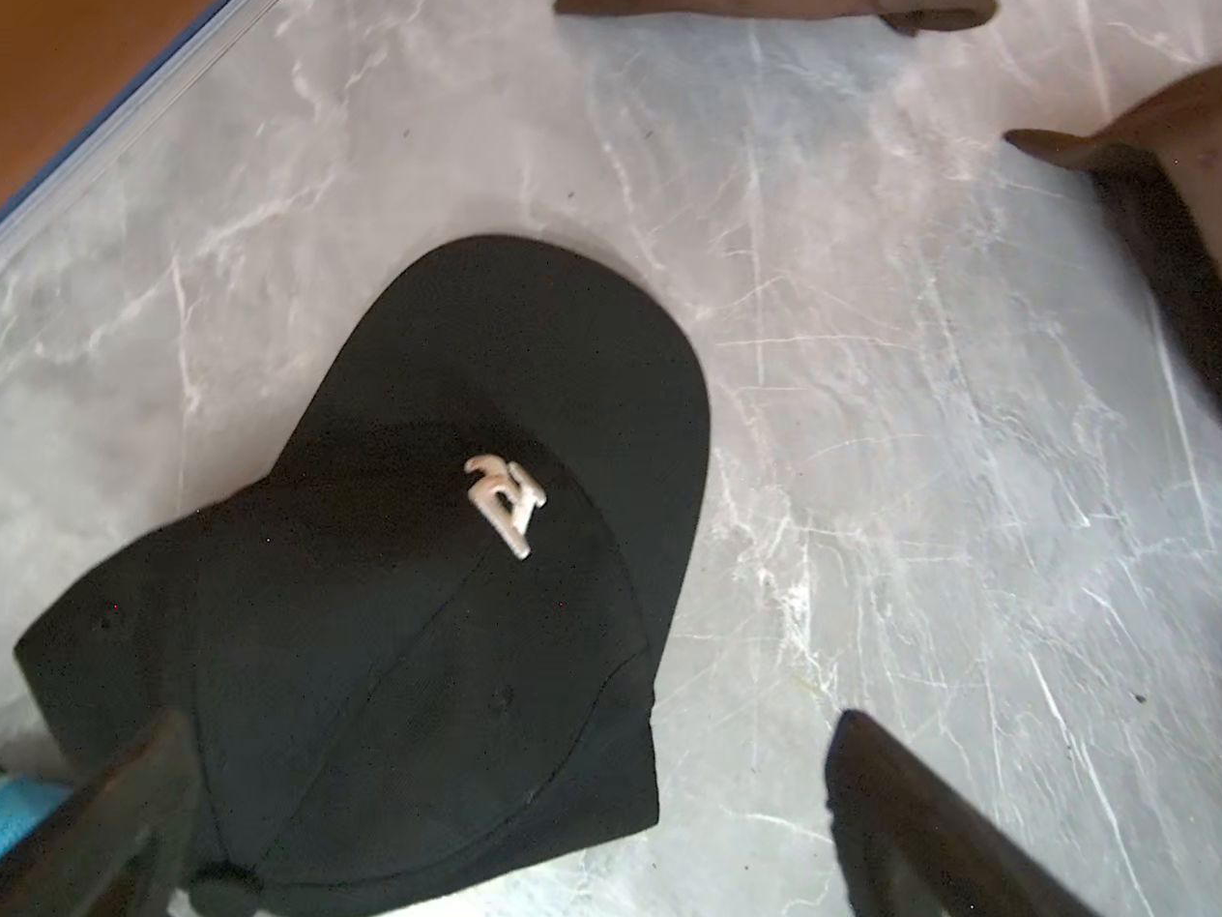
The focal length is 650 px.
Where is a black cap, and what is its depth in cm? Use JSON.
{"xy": [398, 626], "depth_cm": 16.9}
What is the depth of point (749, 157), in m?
0.313
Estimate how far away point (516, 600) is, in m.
0.188
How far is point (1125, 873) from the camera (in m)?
0.278
